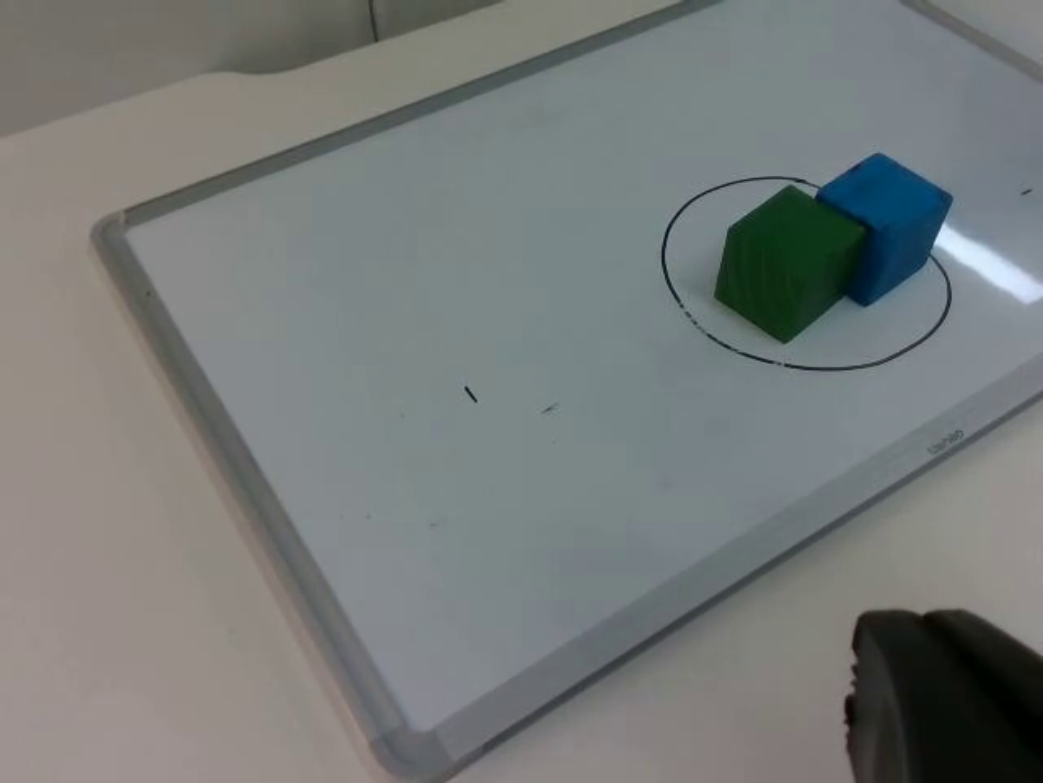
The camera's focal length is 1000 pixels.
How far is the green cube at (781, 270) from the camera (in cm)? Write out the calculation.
Actual size ≈ 6.6 cm
Edge pixels: (752, 322), (819, 205)
Size in pixels = √((819 - 752)² + (322 - 205)²) = 135 px
Depth = focal length · actual size / size in pixels = 1000 · 6.6 / 135 = 48.9 cm
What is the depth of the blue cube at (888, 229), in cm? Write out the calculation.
Actual size ≈ 6.7 cm
Edge pixels: (849, 170), (917, 271)
Size in pixels = √((917 - 849)² + (271 - 170)²) = 122 px
Depth = focal length · actual size / size in pixels = 1000 · 6.7 / 122 = 54.9 cm
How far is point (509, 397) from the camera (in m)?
0.50
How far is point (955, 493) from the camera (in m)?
0.46
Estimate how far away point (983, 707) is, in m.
0.09
